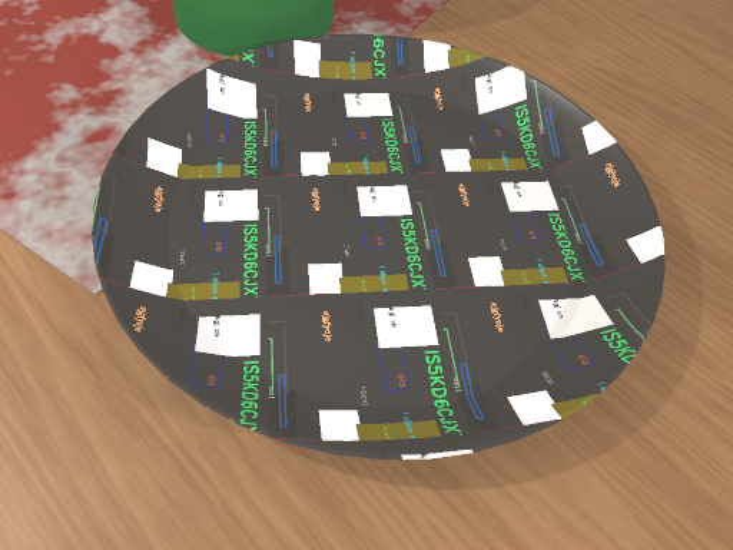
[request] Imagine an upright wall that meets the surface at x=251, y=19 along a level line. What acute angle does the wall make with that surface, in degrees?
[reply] 0
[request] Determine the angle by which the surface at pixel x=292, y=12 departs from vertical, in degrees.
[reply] 0
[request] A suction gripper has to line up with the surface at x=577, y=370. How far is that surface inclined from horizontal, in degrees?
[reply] 32
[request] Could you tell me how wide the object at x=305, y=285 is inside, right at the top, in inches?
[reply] 8.0
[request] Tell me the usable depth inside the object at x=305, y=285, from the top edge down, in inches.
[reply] 0.5
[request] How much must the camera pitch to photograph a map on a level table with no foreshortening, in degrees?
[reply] 38
